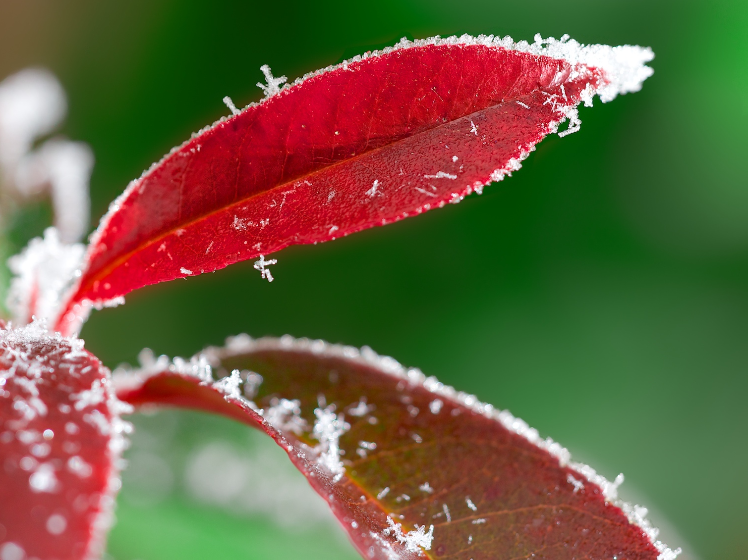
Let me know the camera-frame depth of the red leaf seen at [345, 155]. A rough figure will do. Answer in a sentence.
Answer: It's 77 millimeters away.
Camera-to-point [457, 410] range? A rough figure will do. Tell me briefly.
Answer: About 87 millimeters.
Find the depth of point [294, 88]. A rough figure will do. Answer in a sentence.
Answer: It's 75 millimeters away.
